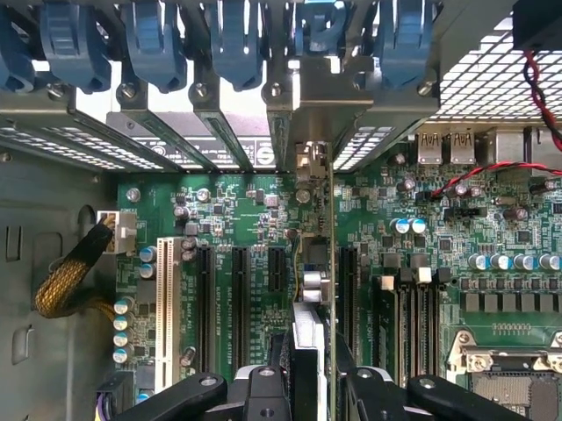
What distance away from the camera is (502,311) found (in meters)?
0.193

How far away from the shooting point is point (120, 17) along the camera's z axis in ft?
0.272

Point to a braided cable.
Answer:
(67,285)

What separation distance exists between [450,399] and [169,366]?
0.484ft

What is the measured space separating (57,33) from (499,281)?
0.230m

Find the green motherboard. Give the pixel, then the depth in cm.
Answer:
(219,210), 20.4 cm

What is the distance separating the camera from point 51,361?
0.524 feet

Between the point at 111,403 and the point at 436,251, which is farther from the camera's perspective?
the point at 436,251

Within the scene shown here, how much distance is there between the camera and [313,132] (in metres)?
0.118

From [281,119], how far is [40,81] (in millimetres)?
67

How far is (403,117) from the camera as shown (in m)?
0.100

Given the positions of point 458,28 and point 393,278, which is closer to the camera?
point 458,28

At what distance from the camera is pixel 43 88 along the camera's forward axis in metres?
0.094

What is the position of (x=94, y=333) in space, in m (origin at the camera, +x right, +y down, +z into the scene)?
(-0.104, 0.067, 0.192)

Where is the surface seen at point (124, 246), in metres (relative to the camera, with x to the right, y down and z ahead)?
(-0.085, 0.018, 0.189)

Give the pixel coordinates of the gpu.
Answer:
(310, 333)

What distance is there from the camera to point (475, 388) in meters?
0.196

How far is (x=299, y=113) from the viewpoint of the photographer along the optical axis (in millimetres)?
99

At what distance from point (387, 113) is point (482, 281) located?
0.150 metres

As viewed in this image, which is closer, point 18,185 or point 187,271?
point 18,185
